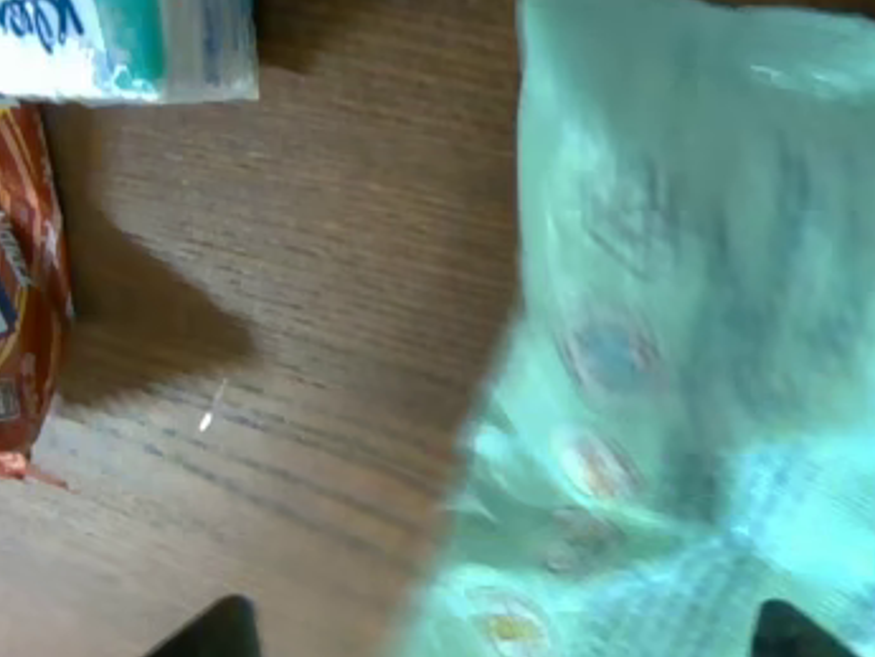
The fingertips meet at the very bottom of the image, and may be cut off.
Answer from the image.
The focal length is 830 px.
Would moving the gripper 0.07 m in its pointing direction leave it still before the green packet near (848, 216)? No.
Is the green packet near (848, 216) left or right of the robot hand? Right.
